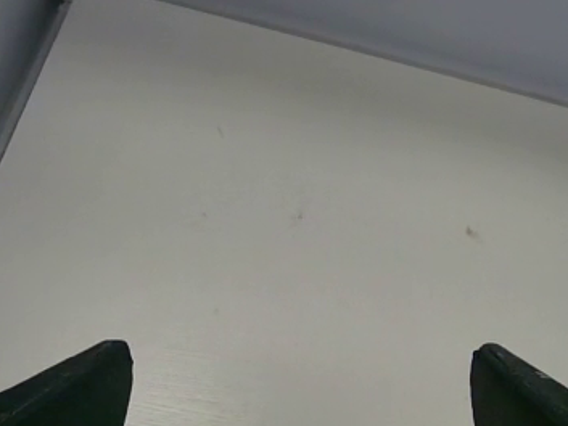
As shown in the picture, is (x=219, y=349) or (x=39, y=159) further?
(x=39, y=159)

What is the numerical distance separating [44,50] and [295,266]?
373mm

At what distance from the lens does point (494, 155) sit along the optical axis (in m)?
0.762

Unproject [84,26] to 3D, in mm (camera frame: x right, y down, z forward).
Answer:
(-225, -209, 751)

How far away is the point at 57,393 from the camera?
108 mm

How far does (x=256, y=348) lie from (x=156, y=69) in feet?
1.161

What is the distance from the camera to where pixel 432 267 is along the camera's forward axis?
0.637m

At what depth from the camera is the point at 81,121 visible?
663 mm

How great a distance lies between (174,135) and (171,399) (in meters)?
0.289

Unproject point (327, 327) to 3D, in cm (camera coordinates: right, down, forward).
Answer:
(4.0, 10.5, 57.1)

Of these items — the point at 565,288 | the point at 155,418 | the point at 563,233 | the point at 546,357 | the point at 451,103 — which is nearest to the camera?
the point at 155,418

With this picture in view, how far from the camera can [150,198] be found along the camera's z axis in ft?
2.035

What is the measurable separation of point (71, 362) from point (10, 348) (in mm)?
422

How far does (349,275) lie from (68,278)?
0.258 meters

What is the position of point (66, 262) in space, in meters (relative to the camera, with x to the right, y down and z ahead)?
(-0.190, 0.045, 0.560)

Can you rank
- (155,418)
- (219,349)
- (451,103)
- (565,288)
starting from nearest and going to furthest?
(155,418), (219,349), (565,288), (451,103)

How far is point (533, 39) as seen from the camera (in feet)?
2.663

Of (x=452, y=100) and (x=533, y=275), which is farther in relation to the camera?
(x=452, y=100)

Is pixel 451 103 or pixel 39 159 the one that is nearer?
pixel 39 159

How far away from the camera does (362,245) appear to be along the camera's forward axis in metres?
0.637

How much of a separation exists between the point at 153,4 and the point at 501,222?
49.0cm

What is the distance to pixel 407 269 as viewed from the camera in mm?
631

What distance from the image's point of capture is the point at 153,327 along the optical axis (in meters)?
0.538
